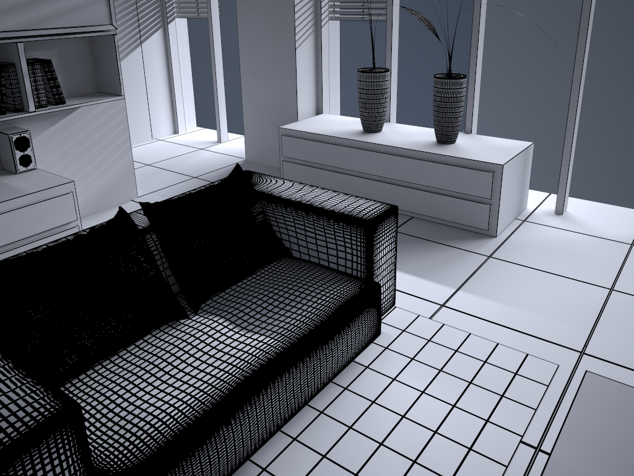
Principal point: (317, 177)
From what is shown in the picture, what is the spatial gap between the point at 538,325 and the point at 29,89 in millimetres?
2806

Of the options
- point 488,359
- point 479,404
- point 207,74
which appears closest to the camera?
point 479,404

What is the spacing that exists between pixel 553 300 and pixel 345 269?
1068mm

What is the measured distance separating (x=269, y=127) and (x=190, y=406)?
3190 millimetres

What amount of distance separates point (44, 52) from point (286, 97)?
5.76 feet

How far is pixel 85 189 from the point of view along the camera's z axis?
361 centimetres

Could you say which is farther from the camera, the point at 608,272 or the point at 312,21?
the point at 312,21

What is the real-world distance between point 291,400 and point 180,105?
4.43 m

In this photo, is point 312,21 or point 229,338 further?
point 312,21

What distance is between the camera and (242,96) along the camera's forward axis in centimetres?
462

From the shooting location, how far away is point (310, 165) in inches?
155

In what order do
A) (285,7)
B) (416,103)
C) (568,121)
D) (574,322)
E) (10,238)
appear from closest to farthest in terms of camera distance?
(574,322) < (10,238) < (568,121) < (285,7) < (416,103)

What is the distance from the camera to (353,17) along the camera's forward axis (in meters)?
4.23

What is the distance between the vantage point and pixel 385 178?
3587 millimetres

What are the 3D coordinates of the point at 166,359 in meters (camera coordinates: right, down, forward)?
(-0.48, 0.57, 1.72)

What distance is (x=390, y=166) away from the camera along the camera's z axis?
351 cm

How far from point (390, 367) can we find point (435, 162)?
1.51 m

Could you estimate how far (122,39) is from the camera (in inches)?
200

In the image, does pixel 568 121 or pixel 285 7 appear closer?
pixel 568 121

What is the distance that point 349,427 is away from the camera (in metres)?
1.83

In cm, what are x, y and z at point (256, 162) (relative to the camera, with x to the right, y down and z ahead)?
(-53, -13, 473)

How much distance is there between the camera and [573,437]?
1285mm

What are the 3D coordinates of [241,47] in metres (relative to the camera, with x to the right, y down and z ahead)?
(-0.62, -1.06, 4.48)
